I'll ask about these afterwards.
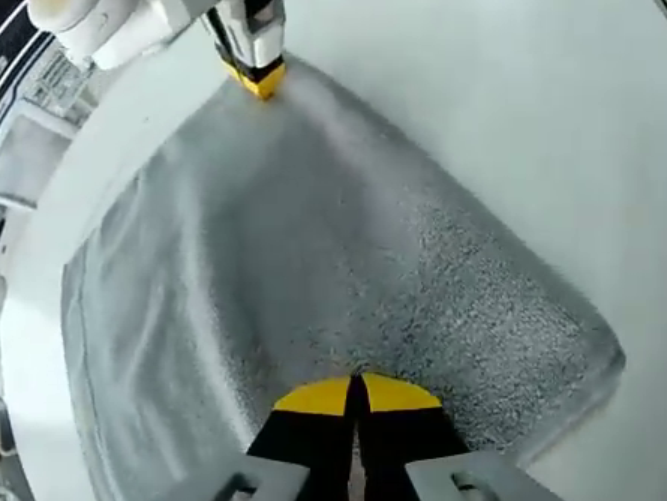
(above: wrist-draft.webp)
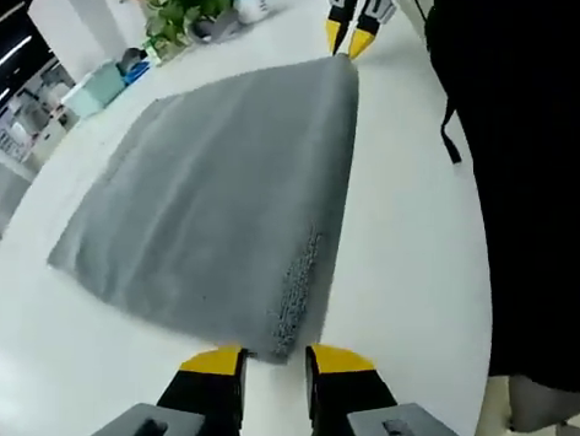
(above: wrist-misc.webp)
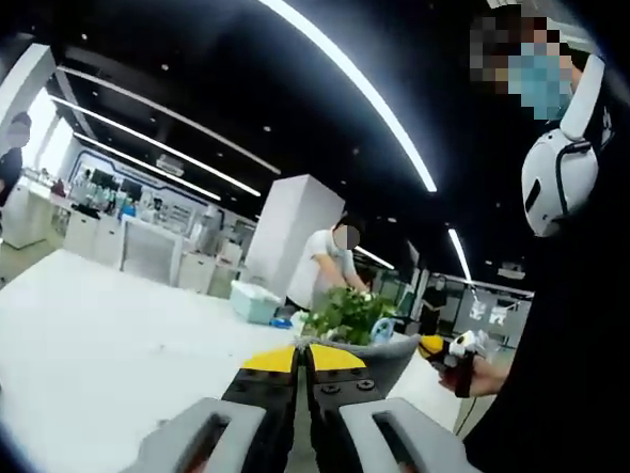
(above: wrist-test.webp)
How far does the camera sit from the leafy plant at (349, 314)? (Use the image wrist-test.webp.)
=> 86.5 centimeters
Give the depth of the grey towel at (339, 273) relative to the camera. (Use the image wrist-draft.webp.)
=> 13.8 centimeters
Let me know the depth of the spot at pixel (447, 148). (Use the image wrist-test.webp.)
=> 217.7 centimeters
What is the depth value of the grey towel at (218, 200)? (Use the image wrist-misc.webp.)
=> 20.2 centimeters
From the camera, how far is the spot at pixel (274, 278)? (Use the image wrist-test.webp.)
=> 346.2 centimeters
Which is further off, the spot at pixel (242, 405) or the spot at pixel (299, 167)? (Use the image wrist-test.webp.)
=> the spot at pixel (299, 167)
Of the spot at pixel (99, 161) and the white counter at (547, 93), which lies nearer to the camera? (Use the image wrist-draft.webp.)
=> the white counter at (547, 93)
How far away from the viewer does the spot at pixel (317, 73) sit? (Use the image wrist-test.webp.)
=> 187.7 centimeters
